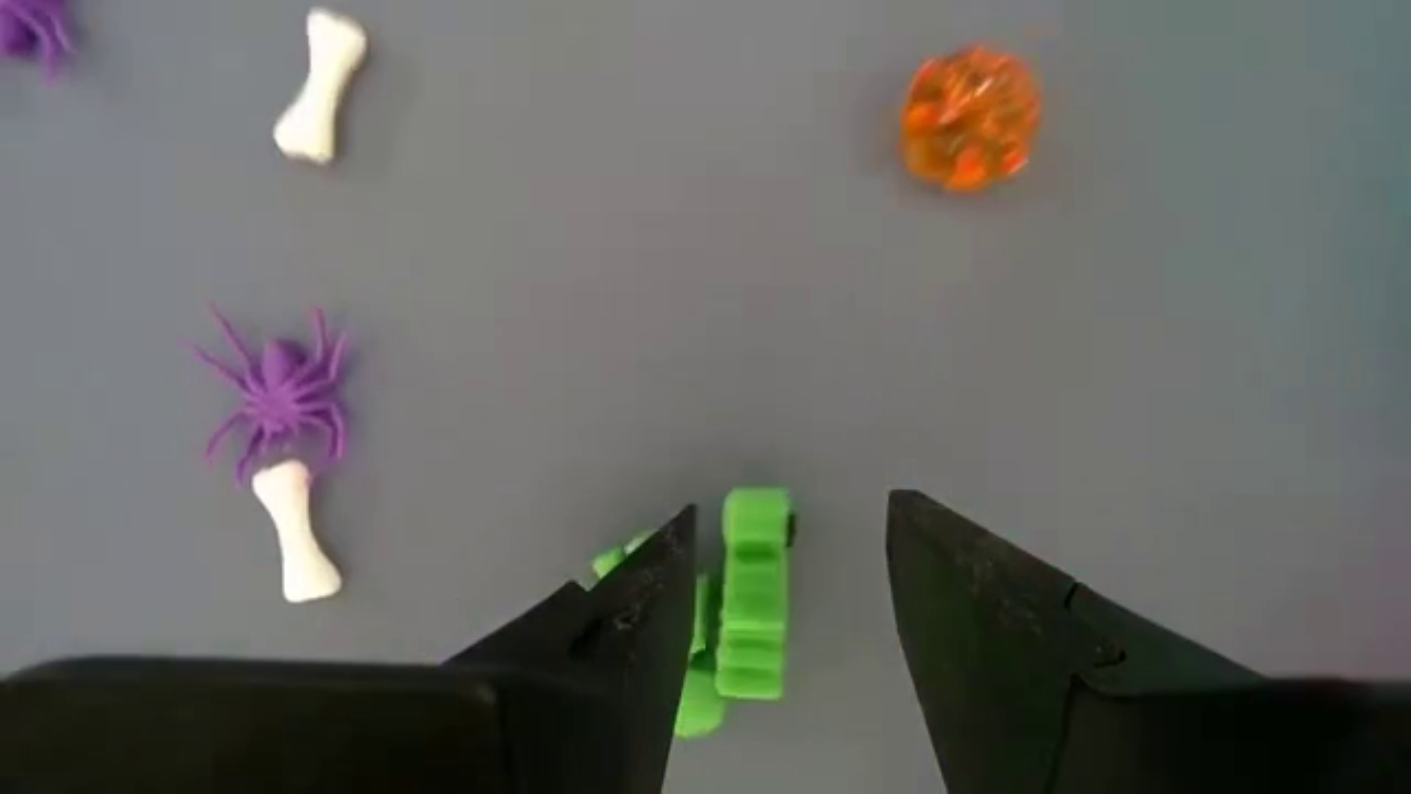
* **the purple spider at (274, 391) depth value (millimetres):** 126
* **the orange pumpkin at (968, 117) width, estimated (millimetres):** 24
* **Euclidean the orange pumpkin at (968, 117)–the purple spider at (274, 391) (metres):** 0.131
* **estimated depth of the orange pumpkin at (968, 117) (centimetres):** 12.2
